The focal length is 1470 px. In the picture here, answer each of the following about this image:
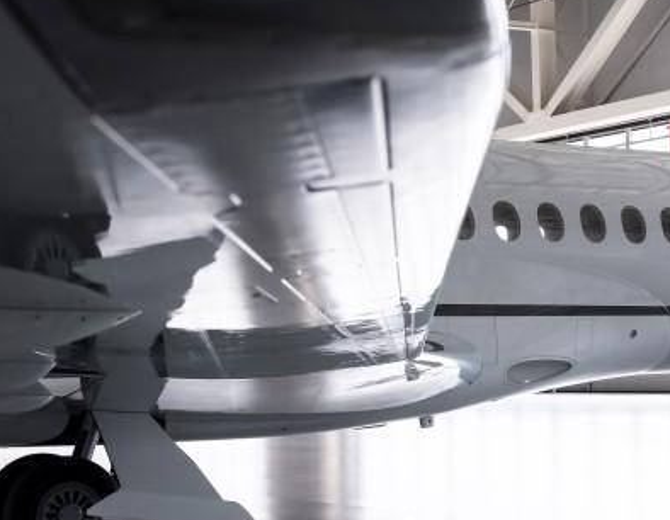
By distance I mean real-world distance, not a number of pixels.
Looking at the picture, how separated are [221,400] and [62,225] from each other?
15.0 feet

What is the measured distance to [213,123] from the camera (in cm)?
231

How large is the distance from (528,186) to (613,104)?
25217 millimetres

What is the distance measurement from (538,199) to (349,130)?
327 inches

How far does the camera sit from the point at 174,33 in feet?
5.97

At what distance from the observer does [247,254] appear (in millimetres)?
3688

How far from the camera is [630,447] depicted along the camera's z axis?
17119mm

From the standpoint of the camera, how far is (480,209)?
33.2 feet

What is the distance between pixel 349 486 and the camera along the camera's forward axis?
13246 mm

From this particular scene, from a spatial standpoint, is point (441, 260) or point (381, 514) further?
point (381, 514)

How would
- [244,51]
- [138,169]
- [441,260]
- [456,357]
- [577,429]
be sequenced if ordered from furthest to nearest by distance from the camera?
[577,429], [456,357], [441,260], [138,169], [244,51]

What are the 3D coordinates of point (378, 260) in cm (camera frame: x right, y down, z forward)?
(11, 0, 379)

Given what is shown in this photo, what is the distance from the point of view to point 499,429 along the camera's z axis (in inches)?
896

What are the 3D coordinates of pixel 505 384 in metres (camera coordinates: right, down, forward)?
(1.14, 0.83, 9.81)

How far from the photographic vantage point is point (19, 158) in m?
2.62

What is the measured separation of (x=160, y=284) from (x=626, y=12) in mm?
31532

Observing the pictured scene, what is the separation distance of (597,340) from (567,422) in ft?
44.5

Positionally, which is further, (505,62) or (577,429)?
(577,429)

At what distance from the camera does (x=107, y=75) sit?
6.73 feet

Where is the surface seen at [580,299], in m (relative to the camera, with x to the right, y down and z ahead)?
(1.75, 0.29, 10.44)

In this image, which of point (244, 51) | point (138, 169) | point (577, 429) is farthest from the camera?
point (577, 429)

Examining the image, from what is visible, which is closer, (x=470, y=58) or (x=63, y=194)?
(x=470, y=58)

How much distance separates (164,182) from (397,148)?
1.69 feet
